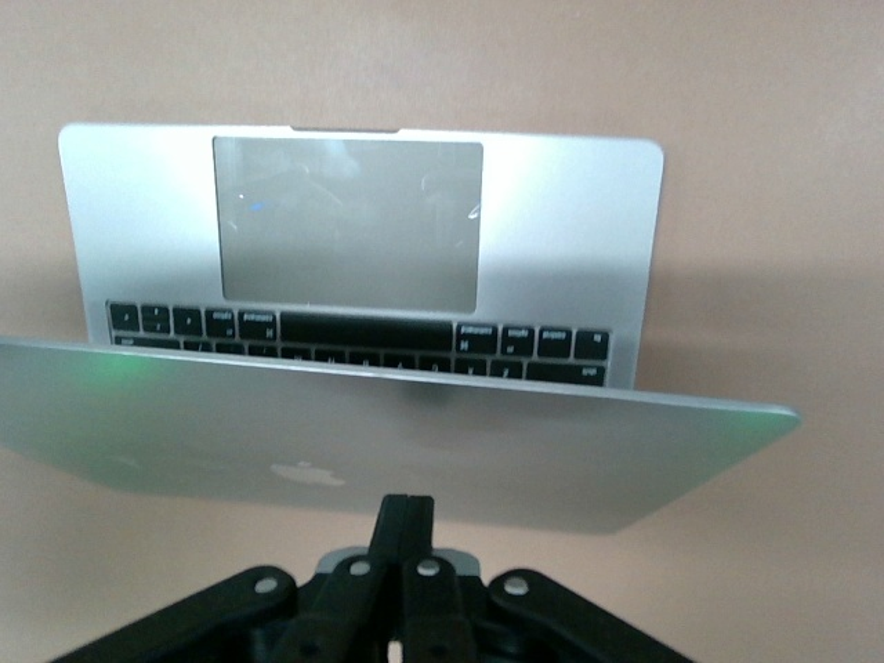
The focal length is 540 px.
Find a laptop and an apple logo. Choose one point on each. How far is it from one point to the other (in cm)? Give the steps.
Laptop: pixel (439, 252), depth ~ 26.8 cm
Apple logo: pixel (301, 473), depth ~ 25.8 cm
Offset across the image ~ 12.7 cm
Depth offset = 26.8 - 25.8 = 1.0 cm
Total distance = sqrt(offset across the image**2 + depth offset**2) = sqrt(12.7**2 + 1.0**2) = 12.7 cm
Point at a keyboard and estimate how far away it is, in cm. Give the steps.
Location: (554, 352)
Edge pixels: (108, 316), (607, 358)
Span in pixels = sqrt((607 - 108)**2 + (358 - 316)**2) = 501 px
Actual span ~ 27.2 cm
Distance from the camera = focal length * actual span / span in pixels = 540 * 27.2 / 501 = 29.3 cm
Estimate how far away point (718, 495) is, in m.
0.298
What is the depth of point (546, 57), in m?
0.248
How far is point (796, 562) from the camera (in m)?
0.305
